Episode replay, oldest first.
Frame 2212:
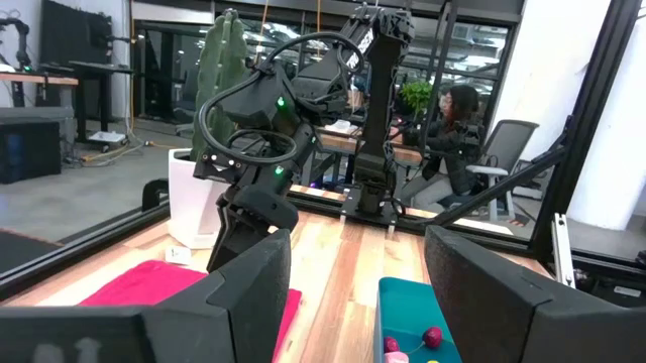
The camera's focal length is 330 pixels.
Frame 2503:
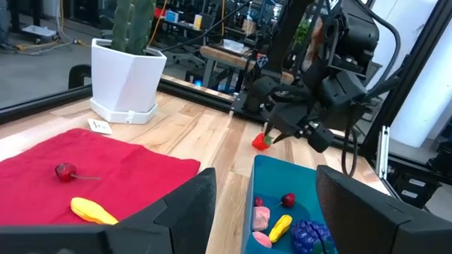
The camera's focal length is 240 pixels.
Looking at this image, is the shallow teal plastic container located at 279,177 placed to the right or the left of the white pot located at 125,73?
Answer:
right
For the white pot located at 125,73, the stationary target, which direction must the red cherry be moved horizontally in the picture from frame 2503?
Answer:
left
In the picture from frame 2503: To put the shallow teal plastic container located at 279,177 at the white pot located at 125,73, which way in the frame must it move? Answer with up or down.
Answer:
up
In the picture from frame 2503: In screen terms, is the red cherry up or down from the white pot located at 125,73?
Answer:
down
